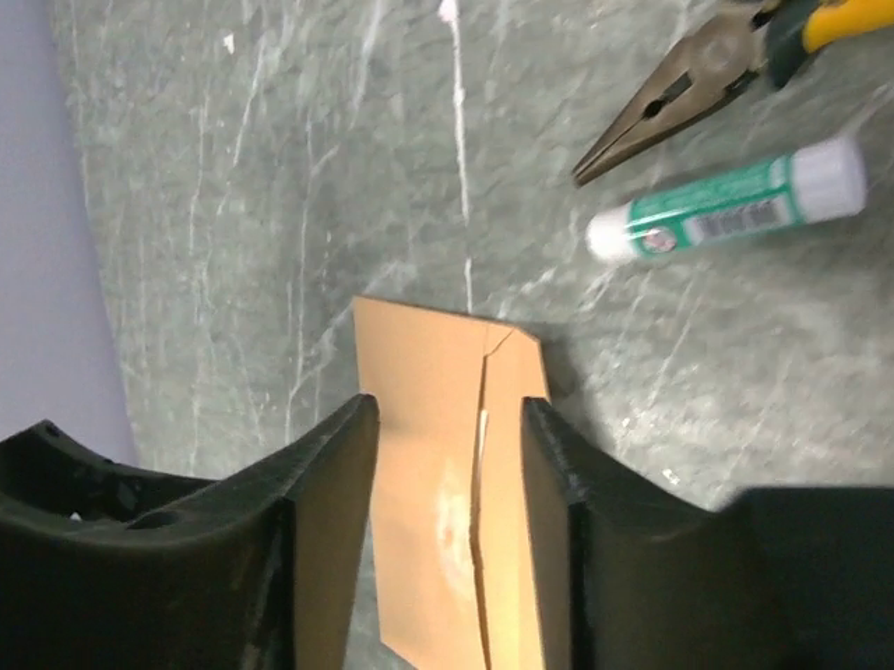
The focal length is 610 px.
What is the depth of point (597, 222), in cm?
21.0
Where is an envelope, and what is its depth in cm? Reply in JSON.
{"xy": [451, 369], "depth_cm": 27.9}
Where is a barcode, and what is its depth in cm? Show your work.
Position in the image: (752, 217)
Opposite edges: (689, 231), (782, 210)
Size in pixels = sqrt((782 - 689)**2 + (231 - 210)**2) = 95 px
Real size ~ 2.5 cm
Distance = focal length * real size / size in pixels = 610 * 2.5 / 95 = 16.1 cm
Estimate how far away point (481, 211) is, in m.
0.25
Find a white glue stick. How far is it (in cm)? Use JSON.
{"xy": [796, 189], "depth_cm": 14.9}
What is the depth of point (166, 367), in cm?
53.2
